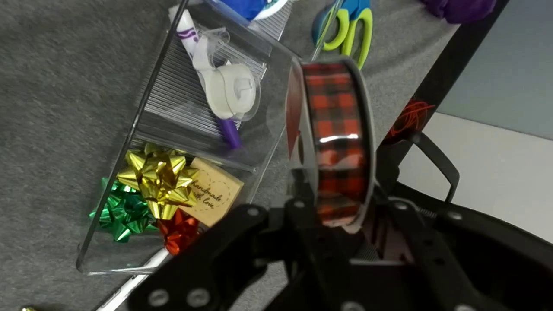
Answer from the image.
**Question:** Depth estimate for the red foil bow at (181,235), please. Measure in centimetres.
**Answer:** Close to 27.6 cm.

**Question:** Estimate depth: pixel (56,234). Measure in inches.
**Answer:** Somewhere near 10.6 in.

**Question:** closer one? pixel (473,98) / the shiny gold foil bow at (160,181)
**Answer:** The shiny gold foil bow at (160,181).

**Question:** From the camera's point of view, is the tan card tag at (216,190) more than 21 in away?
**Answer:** No

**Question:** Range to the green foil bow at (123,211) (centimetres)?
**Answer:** 26.0 cm from the camera.

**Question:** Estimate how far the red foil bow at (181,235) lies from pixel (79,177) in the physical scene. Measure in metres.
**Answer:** Around 0.096 m.

